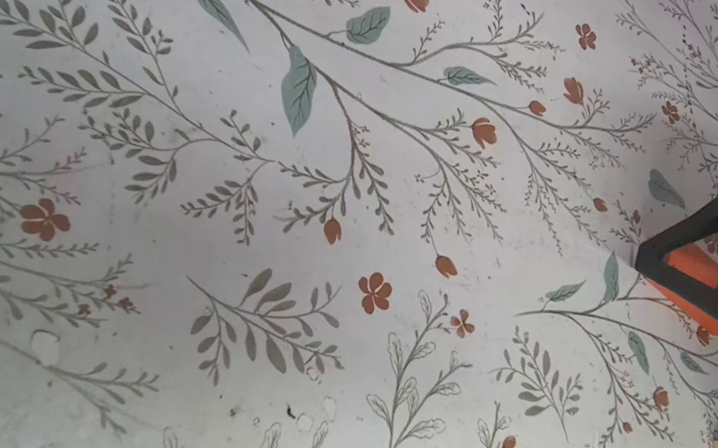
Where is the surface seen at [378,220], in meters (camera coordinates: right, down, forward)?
(0.009, 0.000, 0.240)

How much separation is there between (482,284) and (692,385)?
14.6 cm

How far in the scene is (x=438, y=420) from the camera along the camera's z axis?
220 mm

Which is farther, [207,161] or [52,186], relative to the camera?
[207,161]

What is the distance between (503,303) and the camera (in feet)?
0.823

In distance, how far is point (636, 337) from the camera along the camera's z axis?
10.88 inches

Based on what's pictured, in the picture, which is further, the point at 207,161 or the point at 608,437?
the point at 608,437

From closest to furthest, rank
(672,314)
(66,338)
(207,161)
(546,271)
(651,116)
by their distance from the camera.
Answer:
1. (66,338)
2. (207,161)
3. (546,271)
4. (672,314)
5. (651,116)

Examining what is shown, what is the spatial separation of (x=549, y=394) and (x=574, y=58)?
0.617ft

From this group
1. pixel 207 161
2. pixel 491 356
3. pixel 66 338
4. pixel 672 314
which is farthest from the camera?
pixel 672 314

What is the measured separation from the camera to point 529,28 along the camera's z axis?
314mm

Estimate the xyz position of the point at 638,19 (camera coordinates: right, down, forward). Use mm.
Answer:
(183, -122, 357)

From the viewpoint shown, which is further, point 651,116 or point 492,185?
point 651,116

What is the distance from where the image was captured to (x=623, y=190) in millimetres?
305

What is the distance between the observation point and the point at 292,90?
243 millimetres

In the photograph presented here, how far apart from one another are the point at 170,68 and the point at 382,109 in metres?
0.094

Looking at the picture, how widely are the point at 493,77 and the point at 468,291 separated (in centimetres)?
11.5

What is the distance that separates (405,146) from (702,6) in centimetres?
28.1

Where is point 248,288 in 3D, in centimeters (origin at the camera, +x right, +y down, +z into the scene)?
(-4.4, 2.5, 20.8)

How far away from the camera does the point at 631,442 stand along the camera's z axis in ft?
0.835

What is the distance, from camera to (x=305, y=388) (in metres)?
0.204

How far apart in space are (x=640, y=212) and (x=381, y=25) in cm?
17.9

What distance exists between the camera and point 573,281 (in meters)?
0.272
